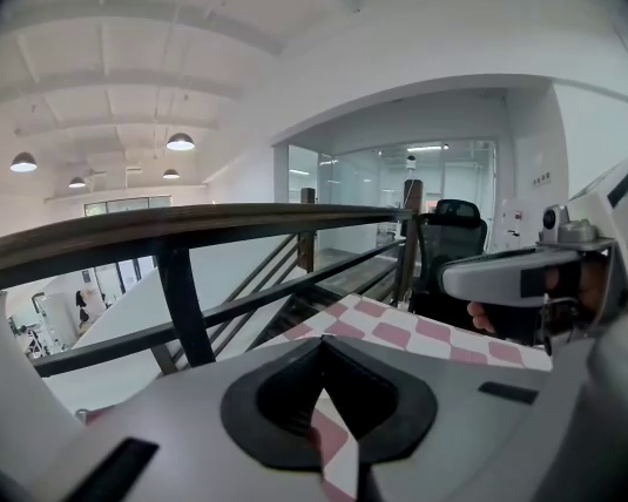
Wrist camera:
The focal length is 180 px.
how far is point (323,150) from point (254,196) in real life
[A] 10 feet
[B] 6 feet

[B]

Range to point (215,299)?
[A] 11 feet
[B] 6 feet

[B]

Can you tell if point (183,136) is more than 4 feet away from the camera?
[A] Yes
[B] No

[A]

